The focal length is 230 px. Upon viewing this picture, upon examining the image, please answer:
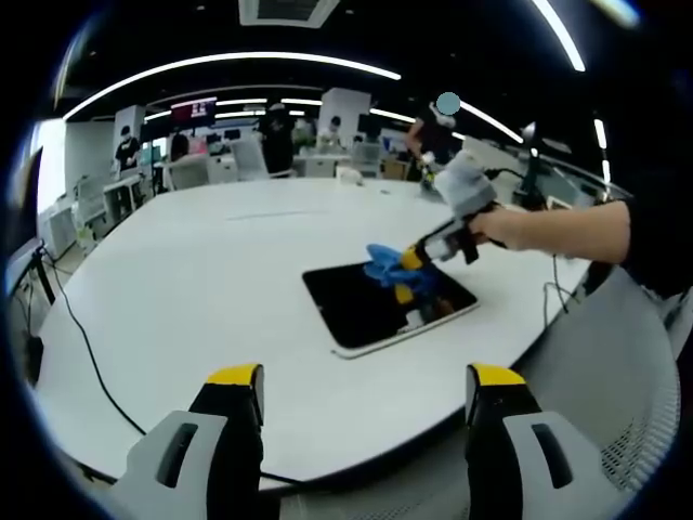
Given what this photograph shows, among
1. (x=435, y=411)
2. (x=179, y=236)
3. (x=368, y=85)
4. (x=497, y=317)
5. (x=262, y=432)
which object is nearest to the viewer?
(x=262, y=432)

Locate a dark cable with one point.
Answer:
(89,346)

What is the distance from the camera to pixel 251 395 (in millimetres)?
77

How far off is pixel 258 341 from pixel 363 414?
0.417 ft

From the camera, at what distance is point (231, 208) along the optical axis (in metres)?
0.59

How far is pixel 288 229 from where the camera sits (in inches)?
19.02

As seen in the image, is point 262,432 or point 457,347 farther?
point 457,347

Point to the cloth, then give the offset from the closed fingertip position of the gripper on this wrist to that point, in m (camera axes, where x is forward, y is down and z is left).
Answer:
(387, 263), offset (0.220, -0.051, -0.044)

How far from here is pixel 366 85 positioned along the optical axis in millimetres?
4225

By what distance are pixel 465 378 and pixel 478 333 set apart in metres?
0.08

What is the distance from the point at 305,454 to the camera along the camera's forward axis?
0.12 meters

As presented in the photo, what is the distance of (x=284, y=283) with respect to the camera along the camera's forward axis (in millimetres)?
307

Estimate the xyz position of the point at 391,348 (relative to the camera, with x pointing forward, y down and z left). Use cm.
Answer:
(22.7, 8.8, -3.3)

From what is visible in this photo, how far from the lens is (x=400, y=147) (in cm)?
481.1

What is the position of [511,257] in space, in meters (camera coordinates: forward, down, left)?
(0.496, -0.017, -0.390)

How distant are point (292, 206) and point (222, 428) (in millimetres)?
651

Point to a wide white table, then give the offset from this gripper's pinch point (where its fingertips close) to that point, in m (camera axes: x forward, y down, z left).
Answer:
(196, 282), offset (0.153, -0.024, 0.239)

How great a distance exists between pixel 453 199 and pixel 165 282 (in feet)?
1.41

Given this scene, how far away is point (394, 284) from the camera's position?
1.077 feet

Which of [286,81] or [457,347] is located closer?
[457,347]

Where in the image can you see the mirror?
(368,304)
